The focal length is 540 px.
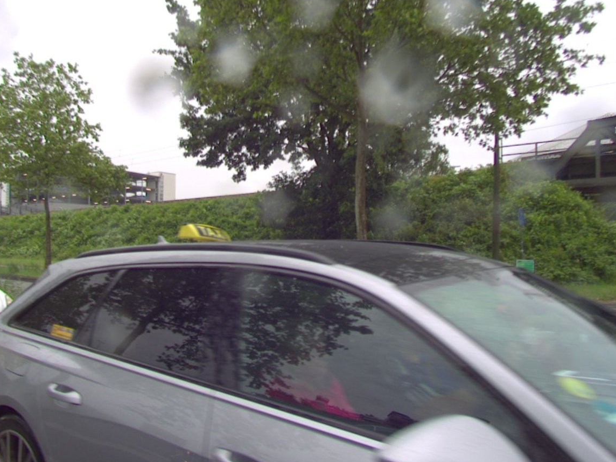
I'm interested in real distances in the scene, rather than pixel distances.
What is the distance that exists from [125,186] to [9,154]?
604 cm

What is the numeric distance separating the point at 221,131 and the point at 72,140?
749cm

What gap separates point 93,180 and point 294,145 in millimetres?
10308

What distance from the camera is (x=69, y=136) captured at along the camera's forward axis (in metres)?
27.1

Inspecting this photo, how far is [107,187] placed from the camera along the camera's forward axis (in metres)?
27.8

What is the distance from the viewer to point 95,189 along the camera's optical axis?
92.5 feet

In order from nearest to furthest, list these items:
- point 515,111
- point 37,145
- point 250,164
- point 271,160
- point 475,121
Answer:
point 515,111
point 475,121
point 271,160
point 250,164
point 37,145

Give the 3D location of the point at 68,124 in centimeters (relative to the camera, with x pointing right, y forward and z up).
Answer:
(-1197, 2577, 517)

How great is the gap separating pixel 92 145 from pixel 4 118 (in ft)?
14.2

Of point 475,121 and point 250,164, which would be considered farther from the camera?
point 250,164

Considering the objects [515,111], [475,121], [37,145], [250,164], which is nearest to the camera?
[515,111]

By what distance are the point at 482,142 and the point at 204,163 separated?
51.7 feet

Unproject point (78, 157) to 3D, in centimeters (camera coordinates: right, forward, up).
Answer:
(-1119, 2522, 349)

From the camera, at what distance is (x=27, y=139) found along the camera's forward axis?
79.0 ft

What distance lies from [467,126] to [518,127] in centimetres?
517

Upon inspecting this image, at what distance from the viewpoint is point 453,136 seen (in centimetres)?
1873

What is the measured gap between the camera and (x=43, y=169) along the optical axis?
2605cm

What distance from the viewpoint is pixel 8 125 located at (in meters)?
24.2

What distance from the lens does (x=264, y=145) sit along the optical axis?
909 inches

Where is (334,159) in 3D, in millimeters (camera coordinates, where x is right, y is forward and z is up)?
(1140, 24559, 3142)

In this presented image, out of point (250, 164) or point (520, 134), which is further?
point (250, 164)

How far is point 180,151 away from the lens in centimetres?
2799
